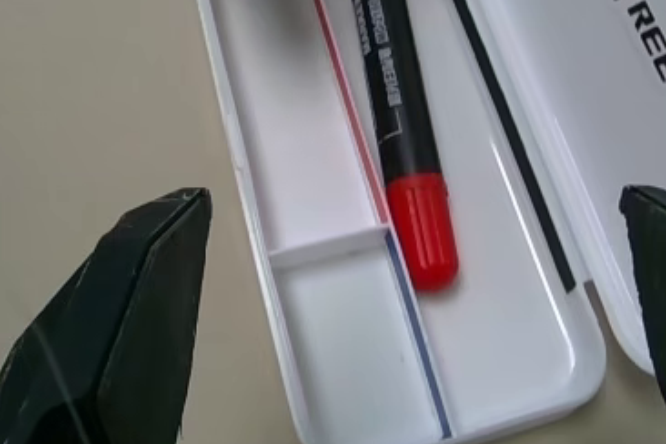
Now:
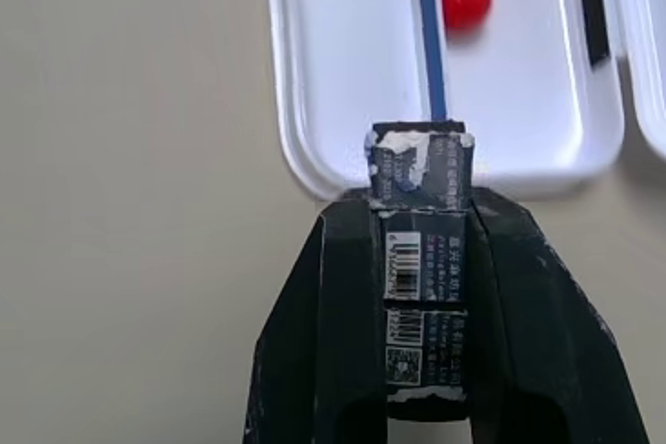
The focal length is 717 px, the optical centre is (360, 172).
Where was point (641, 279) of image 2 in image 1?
out of view
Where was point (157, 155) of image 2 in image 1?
out of view
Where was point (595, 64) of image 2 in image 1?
[570, 291]
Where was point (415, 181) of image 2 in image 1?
out of view
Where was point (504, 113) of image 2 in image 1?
[495, 357]
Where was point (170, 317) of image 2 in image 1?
out of view
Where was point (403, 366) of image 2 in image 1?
out of view
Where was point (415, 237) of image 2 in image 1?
out of view
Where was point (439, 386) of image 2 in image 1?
out of view
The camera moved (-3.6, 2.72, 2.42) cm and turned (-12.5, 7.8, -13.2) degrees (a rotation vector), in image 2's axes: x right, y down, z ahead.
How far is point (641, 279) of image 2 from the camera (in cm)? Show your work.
Match in image 1: out of view, so can't triangulate
Estimated depth: about 19.8 cm
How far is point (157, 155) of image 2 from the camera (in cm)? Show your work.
Match in image 1: out of view, so can't triangulate
Estimated depth: about 16.9 cm
